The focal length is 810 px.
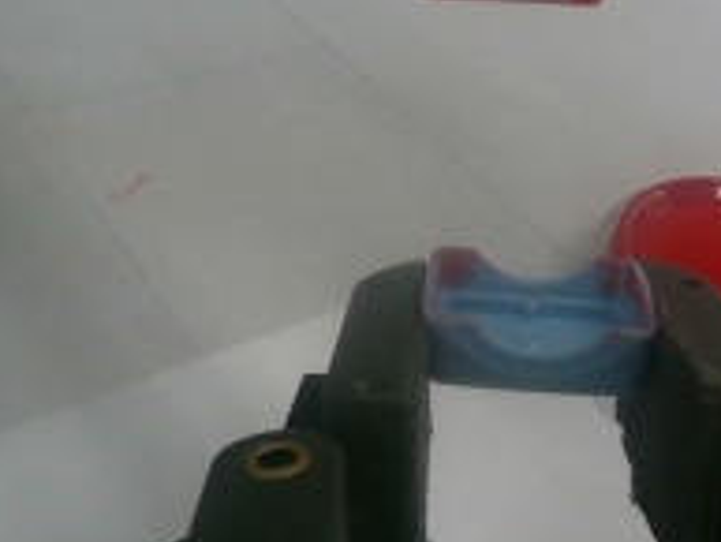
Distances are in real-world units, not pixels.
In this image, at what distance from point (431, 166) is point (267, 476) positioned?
0.535 ft

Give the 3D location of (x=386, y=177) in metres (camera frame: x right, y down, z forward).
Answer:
(0.007, -0.025, 0.215)

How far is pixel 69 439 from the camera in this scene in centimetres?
15.0

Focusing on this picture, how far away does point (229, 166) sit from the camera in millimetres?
211

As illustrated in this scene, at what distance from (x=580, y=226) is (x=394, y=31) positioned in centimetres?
10.3

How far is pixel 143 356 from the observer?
0.541 ft

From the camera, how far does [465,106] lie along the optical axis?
24.4cm

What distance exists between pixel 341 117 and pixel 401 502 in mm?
174

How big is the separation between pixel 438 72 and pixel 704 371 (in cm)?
19.9

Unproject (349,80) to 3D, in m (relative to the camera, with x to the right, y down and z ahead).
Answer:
(-0.003, -0.057, 0.247)

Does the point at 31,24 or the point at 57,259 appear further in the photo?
the point at 31,24

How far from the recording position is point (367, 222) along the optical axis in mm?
201

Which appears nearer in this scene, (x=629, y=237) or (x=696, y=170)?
(x=629, y=237)

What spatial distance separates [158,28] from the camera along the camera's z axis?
255 mm

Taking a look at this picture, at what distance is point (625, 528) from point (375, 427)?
0.095 m

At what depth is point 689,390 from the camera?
7.4 centimetres

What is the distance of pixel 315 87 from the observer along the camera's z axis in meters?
0.242

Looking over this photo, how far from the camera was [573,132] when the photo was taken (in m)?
0.241

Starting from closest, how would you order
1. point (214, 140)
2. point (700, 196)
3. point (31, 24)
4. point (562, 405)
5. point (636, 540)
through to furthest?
1. point (636, 540)
2. point (562, 405)
3. point (700, 196)
4. point (214, 140)
5. point (31, 24)

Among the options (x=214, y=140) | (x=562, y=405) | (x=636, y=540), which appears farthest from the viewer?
(x=214, y=140)

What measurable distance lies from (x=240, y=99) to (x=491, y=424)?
12.3 centimetres

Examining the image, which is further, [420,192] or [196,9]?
[196,9]

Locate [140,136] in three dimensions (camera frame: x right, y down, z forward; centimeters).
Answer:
(-5.6, -3.4, 21.6)
